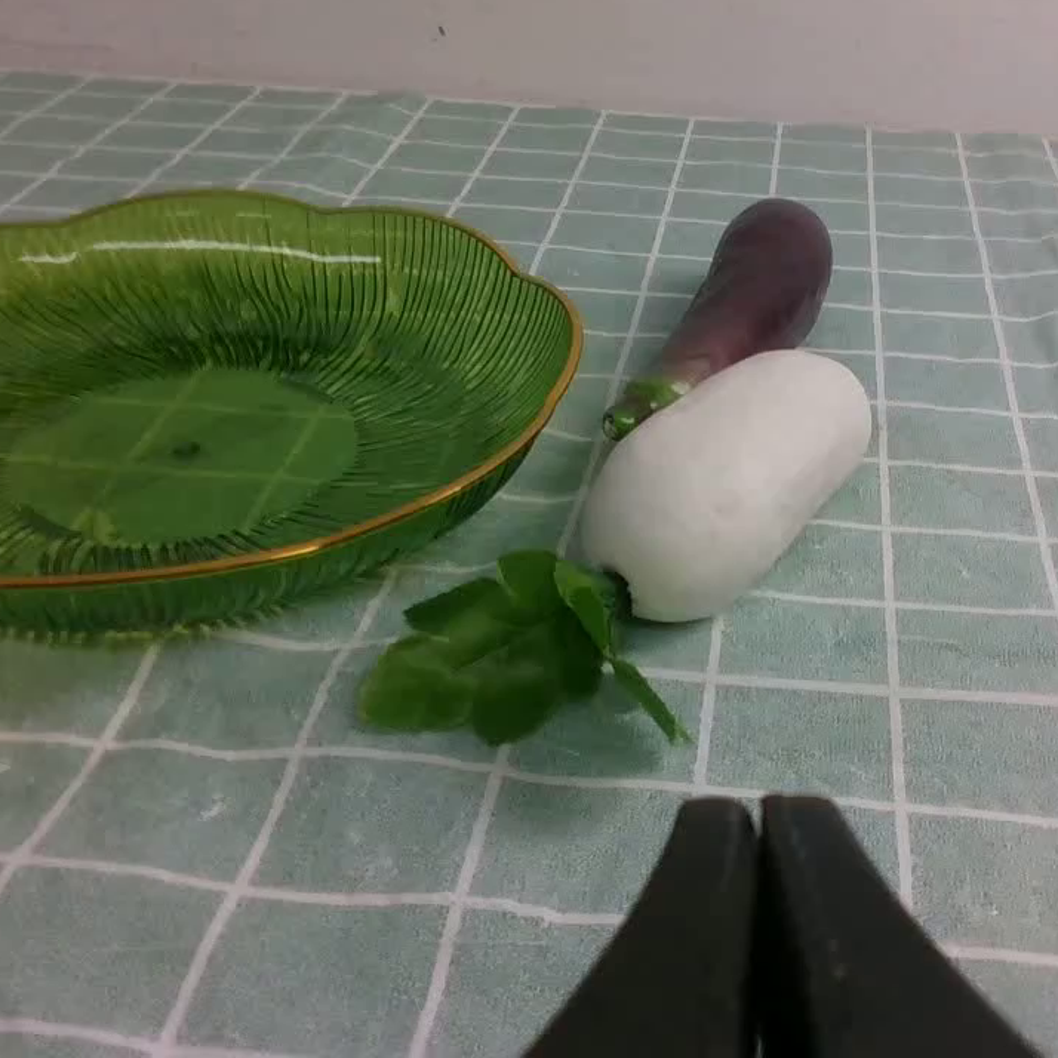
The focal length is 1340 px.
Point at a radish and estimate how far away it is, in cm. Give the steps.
Pixel: (722, 474)
Edge pixels: (668, 406), (788, 545)
Size in the image = sqrt((788 - 668)**2 + (545 - 406)**2) = 184 px
Real size ~ 5.1 cm
Distance = focal length * real size / size in the image = 1340 * 5.1 / 184 = 37.1 cm
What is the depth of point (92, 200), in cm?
60.5
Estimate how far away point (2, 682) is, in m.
0.340
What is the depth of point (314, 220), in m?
0.506
